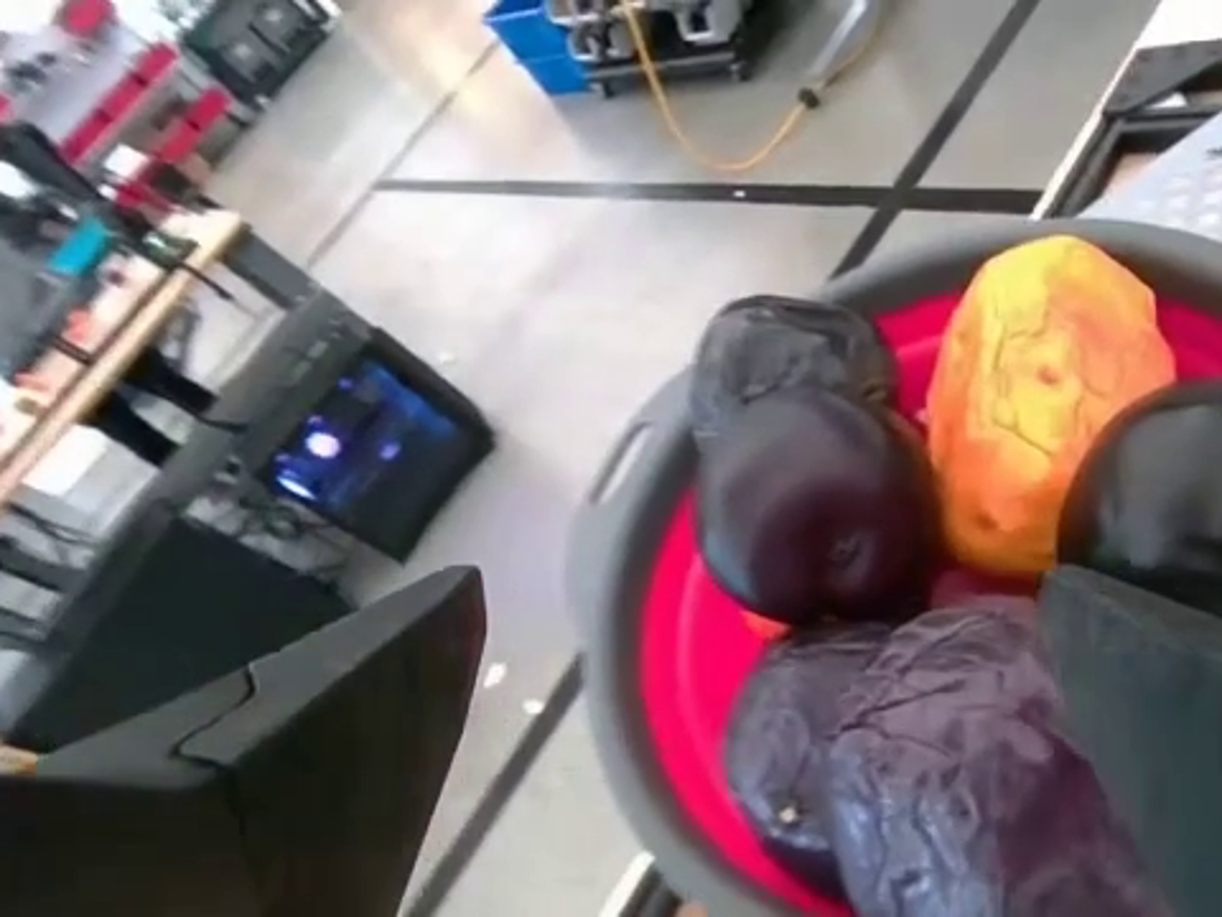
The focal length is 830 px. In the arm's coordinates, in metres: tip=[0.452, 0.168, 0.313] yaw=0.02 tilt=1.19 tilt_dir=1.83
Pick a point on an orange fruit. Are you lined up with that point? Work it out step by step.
Orange fruit: at (1042, 393)
Spot straight below the gripper: (890, 740)
Gap right in the picture ≈ 0.043 m
Gap up in the picture ≈ 0.072 m
Picture right, in the arm's axes = (cos(yaw), sin(yaw)) = (cos(0.02), sin(0.02)) = (1.000, 0.020)
Picture up, in the arm's axes = (-sin(yaw), cos(yaw)) = (-0.020, 1.000)
Move = gap right × picture right + gap up × picture up = 0.043 × (1.000, 0.020) + 0.072 × (-0.020, 1.000) = (0.042, 0.073) m
Target = tip + move = (0.452, 0.168) + (0.042, 0.073) = (0.494, 0.241) m
Length of the move = √(0.042² + 0.073²) = 0.084 m
Lined up (within 0.02 m)? 0.084 ≥ 0.02, so no
